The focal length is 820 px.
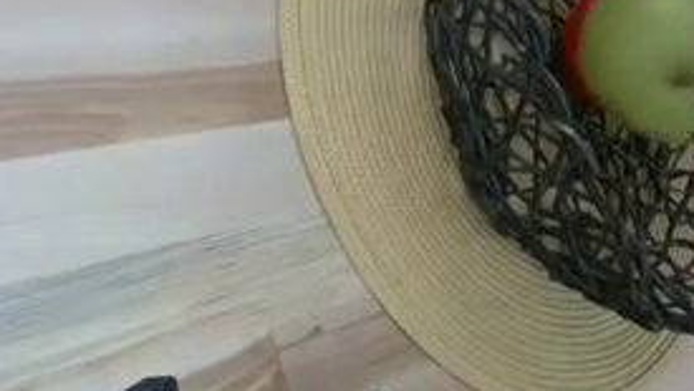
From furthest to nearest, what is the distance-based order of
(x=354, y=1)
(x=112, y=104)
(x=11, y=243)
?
(x=354, y=1), (x=112, y=104), (x=11, y=243)

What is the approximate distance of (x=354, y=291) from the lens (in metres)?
0.382

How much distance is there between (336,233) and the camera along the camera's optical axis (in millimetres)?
383

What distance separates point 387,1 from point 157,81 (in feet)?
0.472

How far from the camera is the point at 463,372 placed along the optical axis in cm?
40.8

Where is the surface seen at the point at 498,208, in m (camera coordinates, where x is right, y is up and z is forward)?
(0.078, -0.007, 0.420)

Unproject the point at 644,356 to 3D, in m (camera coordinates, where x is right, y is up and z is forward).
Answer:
(0.187, -0.102, 0.501)

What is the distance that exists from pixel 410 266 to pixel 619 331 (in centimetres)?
16.8

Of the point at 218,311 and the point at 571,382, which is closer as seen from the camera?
the point at 218,311

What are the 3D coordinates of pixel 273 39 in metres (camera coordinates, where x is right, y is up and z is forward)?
(-0.034, 0.072, 0.389)

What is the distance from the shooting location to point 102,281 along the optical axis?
12.32 inches

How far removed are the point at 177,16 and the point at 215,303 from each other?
0.409 ft

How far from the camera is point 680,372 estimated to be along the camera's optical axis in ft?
1.715

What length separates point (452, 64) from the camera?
0.405 m

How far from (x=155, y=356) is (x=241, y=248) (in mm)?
60

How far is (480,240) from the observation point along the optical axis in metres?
0.437

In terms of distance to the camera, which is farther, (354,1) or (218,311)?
(354,1)

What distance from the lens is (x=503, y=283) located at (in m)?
0.439

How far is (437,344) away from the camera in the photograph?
15.85 inches

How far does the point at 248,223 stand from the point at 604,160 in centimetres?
25.5

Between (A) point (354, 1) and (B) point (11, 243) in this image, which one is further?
(A) point (354, 1)

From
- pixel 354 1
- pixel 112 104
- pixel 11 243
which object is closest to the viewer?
pixel 11 243

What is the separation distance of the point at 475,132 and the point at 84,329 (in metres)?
0.207
